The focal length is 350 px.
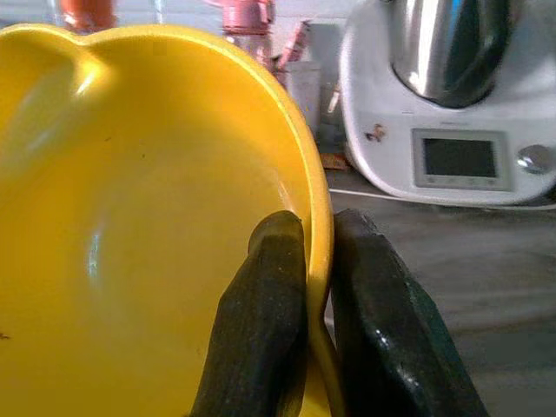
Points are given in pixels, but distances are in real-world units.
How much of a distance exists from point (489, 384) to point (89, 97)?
0.28 metres

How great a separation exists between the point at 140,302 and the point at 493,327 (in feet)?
0.87

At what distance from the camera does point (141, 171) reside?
0.465ft

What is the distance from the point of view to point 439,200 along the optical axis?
1.449 ft

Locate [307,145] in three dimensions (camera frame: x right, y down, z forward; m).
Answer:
(0.007, -0.014, 0.081)

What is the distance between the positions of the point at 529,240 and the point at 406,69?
280 millimetres

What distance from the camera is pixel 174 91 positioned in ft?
0.38

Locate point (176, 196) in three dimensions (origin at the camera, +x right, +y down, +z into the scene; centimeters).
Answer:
(-4.0, -0.3, 13.8)

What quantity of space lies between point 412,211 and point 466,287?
159 mm

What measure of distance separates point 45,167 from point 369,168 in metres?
0.38

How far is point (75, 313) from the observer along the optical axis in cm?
13.6

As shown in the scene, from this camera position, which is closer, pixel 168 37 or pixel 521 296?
pixel 168 37

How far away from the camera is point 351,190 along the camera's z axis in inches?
20.40

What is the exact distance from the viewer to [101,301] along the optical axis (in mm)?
139

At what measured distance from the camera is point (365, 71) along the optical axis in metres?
0.51

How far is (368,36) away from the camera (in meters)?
0.53

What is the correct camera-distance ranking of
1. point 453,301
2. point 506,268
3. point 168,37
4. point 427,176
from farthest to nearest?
point 427,176
point 506,268
point 453,301
point 168,37

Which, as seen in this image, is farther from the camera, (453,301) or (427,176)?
(427,176)

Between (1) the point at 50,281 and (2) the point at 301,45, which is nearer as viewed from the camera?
(1) the point at 50,281

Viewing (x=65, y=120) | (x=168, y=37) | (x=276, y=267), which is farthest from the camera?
(x=65, y=120)

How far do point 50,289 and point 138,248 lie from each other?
0.04 meters

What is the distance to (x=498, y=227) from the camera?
42.3cm

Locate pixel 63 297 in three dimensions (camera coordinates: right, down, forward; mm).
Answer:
(-84, 36, 137)
